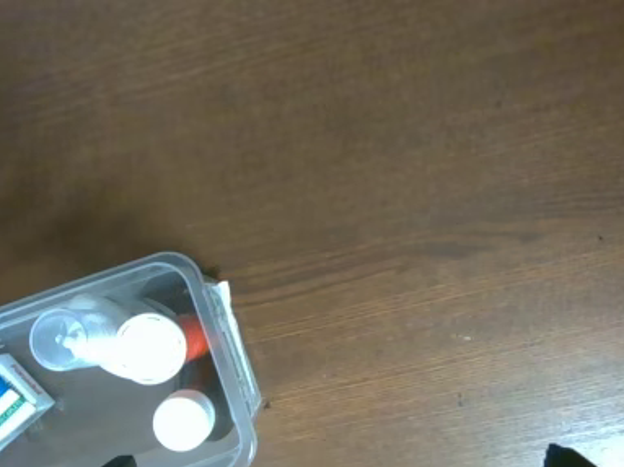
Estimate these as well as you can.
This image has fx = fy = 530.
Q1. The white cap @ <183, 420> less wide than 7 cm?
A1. yes

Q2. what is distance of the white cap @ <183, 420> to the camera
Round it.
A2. 28 cm

